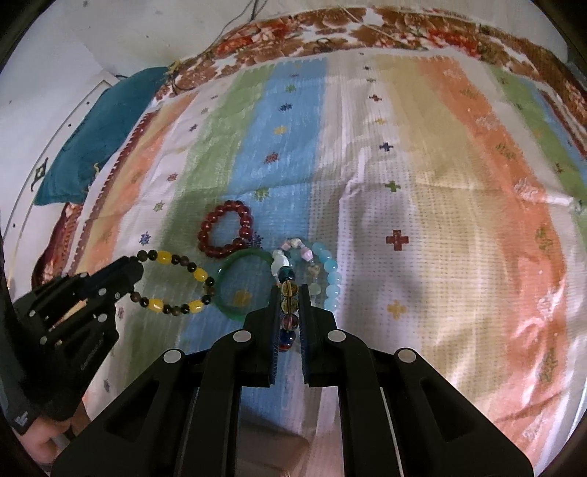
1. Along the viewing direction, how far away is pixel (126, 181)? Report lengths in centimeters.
39.0
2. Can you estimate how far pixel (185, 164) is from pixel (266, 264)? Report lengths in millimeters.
242
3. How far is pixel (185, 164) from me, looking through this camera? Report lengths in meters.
0.330
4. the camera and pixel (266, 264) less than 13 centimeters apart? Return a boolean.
False
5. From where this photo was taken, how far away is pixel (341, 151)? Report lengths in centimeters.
24.1
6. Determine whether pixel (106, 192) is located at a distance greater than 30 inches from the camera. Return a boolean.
False
